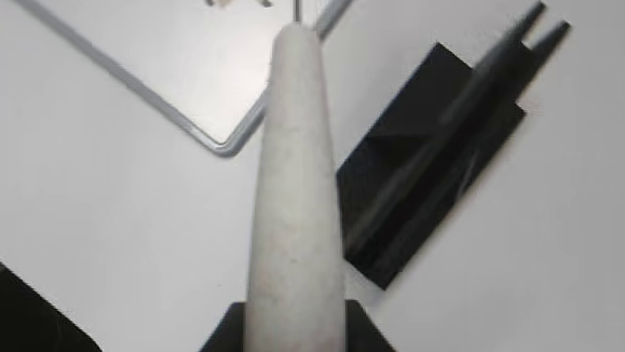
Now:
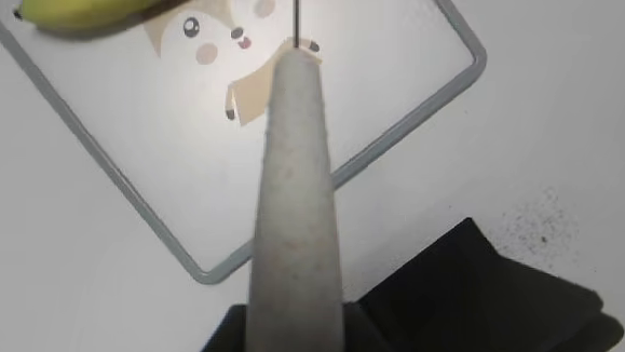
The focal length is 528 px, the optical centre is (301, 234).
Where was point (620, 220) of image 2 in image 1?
[568, 18]
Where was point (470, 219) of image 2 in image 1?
[440, 45]
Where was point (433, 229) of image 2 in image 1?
[409, 62]
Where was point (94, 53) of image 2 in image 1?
out of view
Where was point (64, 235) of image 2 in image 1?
[90, 140]
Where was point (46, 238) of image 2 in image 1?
[75, 145]
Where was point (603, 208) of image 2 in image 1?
[551, 10]
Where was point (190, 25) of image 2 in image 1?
out of view
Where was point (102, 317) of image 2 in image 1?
[136, 207]
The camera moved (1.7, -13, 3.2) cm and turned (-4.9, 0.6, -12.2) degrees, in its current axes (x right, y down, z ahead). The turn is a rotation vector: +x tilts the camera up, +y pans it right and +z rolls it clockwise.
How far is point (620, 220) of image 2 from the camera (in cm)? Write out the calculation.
Same point in image 1: (568, 18)
Lens distortion: small
With the camera's turn undone = (568, 18) rotated by (4.9, -0.6, 12.2) degrees = (616, 29)
Shift in y = 29 - 220 = -191 px
Pixels from centre = 29 - 234 = -205 px
Depth = (focal length · move down - pixels from centre · move ahead) / shift = (528 · (-13) - (-205) · 3.2) / (-191) = (-6864 - (-656)) / (-191) = -6208 / (-191) = 32.5 cm
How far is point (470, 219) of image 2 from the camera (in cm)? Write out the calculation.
Same point in image 1: (440, 45)
Lens distortion: small
With the camera's turn undone = (440, 45) rotated by (4.9, -0.6, 12.2) degrees = (481, 28)
Shift in y = 28 - 219 = -191 px
Pixels from centre = 28 - 234 = -206 px
Depth = (focal length · move down - pixels from centre · move ahead) / shift = (528 · (-13) - (-206) · 3.2) / (-191) = (-6864 - (-659.2)) / (-191) = -6204.8 / (-191) = 32.5 cm
